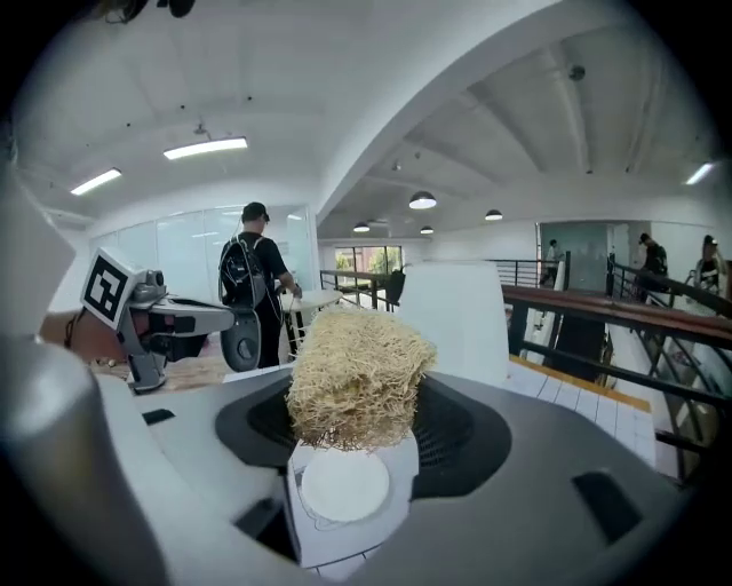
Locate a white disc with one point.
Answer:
(343, 485)

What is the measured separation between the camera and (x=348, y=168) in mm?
1667

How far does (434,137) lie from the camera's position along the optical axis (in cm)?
256.1

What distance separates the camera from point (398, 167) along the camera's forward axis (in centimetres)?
282.8

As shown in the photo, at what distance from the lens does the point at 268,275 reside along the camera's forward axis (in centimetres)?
117.9

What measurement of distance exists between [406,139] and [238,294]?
143.07 inches

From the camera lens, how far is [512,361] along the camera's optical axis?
48.4 cm

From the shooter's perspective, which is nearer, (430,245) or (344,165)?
(344,165)

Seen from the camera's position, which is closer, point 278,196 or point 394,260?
point 278,196

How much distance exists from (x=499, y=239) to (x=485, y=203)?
122.1 cm

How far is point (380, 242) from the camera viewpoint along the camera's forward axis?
20.498 ft

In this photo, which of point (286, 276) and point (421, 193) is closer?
point (286, 276)

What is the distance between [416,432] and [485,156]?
495.5cm

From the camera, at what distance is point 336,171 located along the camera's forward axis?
2.00 metres

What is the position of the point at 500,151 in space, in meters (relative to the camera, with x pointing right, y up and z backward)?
(2.953, 2.982, -2.587)

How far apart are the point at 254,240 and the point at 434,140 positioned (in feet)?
11.99

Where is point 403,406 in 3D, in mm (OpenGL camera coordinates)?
(18, -56, -72)

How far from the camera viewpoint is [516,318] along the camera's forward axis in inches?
22.73
